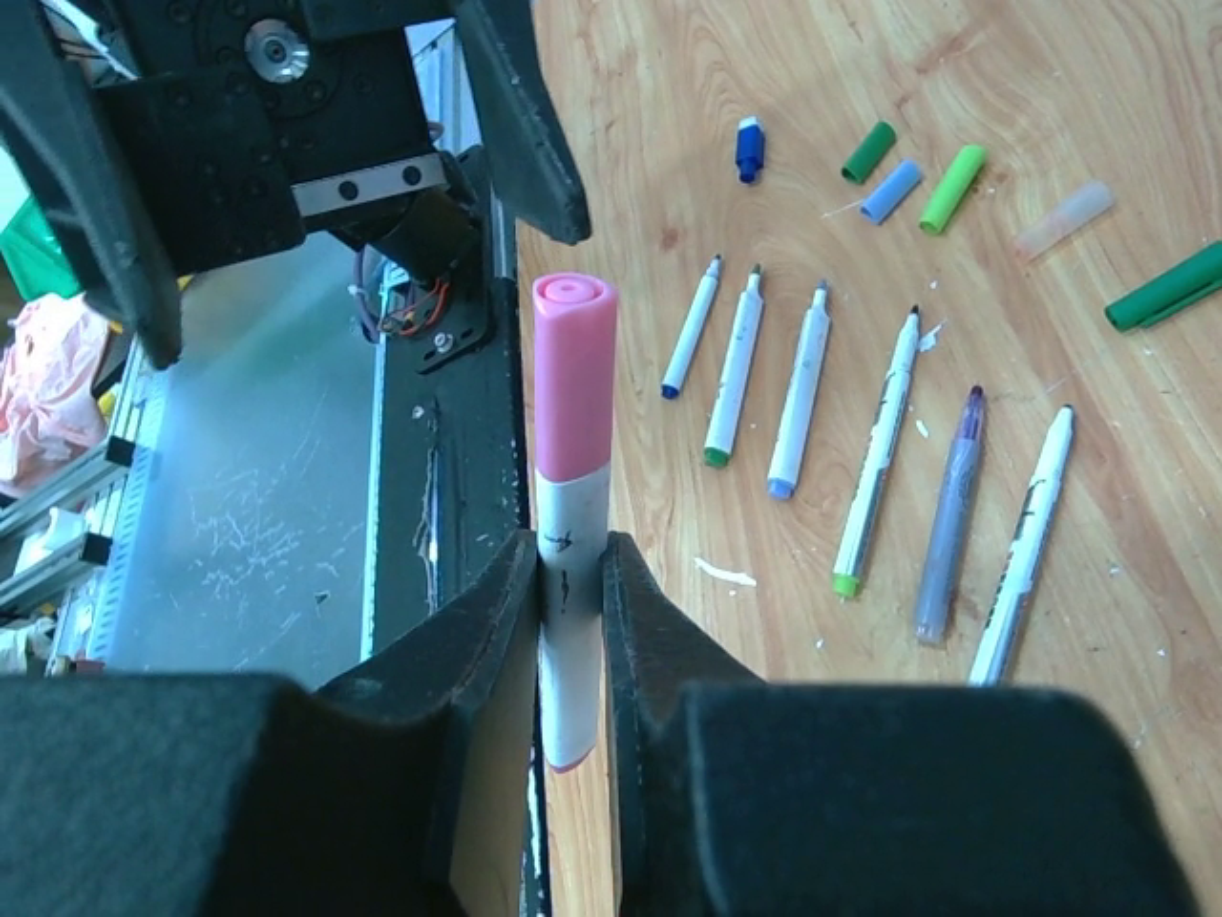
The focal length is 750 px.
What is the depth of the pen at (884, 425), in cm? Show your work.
True span: about 13.2 cm
Opposite edges: (842, 594), (914, 307)
Apparent span = sqrt((914 - 842)^2 + (594 - 307)^2) = 296 px
Depth = focal length * true span / apparent span = 750 * 13.2 / 296 = 33.4 cm
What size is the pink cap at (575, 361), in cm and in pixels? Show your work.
True span: about 3.2 cm
Opposite edges: (575, 274), (575, 478)
Apparent span = 478 - 274 = 204 px
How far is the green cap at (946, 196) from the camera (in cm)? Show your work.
True span: about 4.6 cm
Opposite edges: (925, 232), (978, 146)
Apparent span = sqrt((978 - 925)^2 + (232 - 146)^2) = 101 px
Depth = focal length * true span / apparent span = 750 * 4.6 / 101 = 34.2 cm
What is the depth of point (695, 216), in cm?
43.7
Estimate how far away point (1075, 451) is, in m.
0.277
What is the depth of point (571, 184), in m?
0.167
